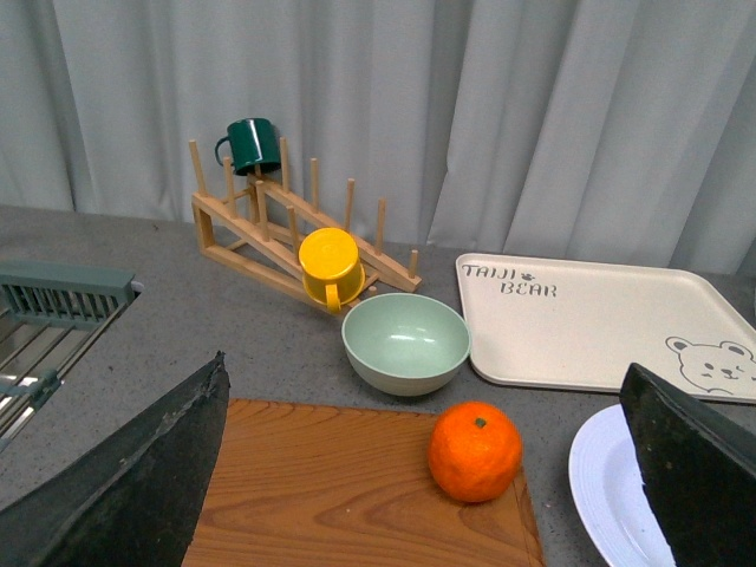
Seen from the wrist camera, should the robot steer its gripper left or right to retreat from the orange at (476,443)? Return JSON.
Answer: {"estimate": "left"}
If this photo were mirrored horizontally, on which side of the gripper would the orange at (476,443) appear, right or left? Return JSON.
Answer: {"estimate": "left"}
